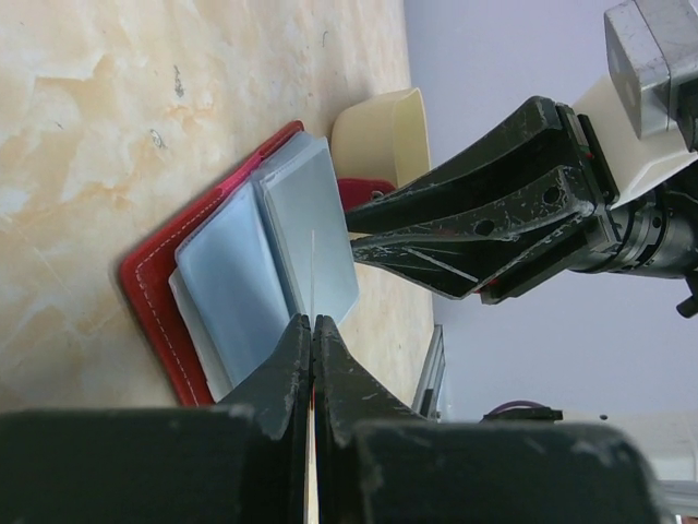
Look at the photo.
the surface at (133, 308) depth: 0.130 m.
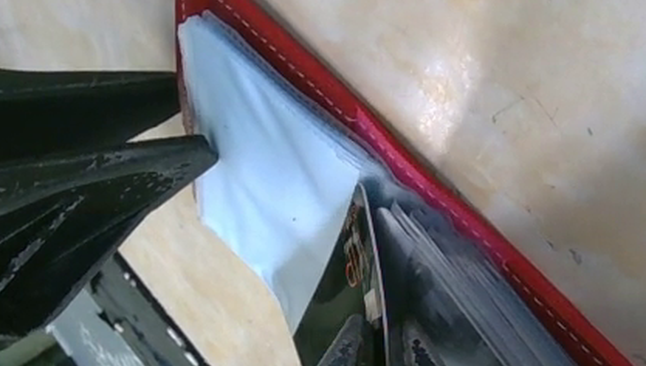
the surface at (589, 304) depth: 0.116 m.
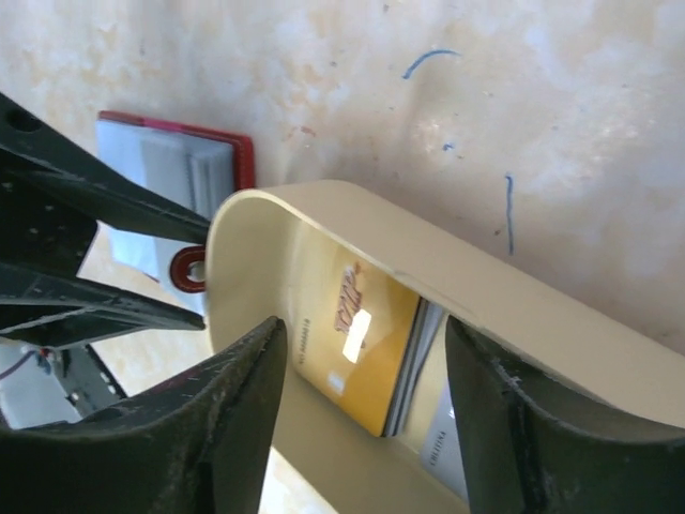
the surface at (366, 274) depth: 0.167 m.
